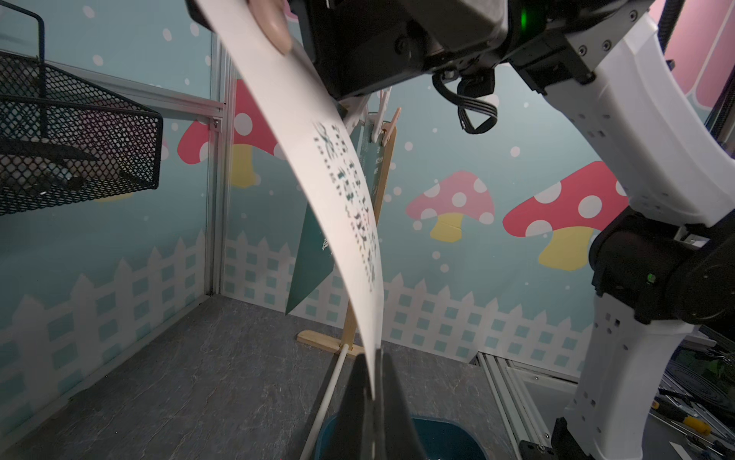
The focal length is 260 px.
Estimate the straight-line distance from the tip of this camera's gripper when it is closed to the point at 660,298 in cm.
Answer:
30.7

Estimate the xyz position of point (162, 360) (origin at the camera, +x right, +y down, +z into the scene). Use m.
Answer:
(-0.380, 0.234, 0.466)

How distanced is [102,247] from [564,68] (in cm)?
65.0

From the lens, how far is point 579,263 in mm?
585

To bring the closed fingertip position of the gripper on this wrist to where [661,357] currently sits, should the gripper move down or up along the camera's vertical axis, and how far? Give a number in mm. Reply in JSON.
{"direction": "down", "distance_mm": 79}

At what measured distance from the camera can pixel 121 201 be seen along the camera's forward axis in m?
0.439

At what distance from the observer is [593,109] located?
20.1 centimetres

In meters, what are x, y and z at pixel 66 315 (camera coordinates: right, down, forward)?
(-0.464, 0.132, 0.390)

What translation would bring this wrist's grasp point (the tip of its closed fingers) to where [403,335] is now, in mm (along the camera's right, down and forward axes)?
(87, 229, 589)

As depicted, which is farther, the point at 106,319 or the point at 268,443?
the point at 106,319

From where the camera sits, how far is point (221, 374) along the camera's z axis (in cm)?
46.7

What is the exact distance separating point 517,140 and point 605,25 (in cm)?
40.5

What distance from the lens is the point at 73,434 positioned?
344mm

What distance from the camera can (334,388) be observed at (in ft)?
1.601

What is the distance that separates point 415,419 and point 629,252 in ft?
1.146

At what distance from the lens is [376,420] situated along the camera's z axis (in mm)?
70

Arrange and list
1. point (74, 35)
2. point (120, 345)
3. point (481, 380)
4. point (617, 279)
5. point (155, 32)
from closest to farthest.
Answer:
point (617, 279)
point (74, 35)
point (155, 32)
point (120, 345)
point (481, 380)

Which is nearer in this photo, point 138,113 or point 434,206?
point 138,113

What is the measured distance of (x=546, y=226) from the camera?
1.881ft

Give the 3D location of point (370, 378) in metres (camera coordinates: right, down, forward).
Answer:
(0.000, 0.042, 0.074)

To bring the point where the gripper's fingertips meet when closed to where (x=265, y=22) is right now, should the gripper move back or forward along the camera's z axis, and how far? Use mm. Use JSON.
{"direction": "back", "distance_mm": 26}

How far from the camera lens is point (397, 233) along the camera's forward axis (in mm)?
618

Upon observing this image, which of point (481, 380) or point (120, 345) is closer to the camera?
point (120, 345)

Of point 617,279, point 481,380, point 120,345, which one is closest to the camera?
point 617,279

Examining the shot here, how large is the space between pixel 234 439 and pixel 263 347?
0.175 m

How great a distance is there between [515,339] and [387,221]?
0.431m
